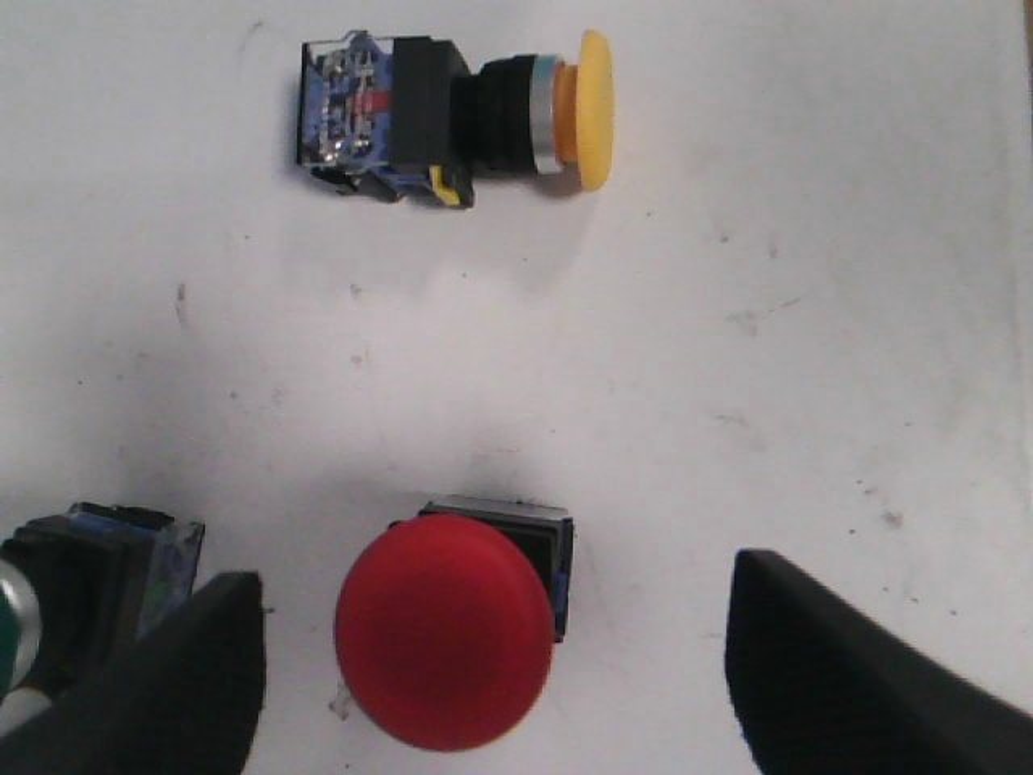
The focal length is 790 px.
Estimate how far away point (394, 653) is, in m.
0.14
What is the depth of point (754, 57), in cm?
22.3
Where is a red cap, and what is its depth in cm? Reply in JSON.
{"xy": [443, 606], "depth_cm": 14.3}
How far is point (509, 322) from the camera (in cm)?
22.5
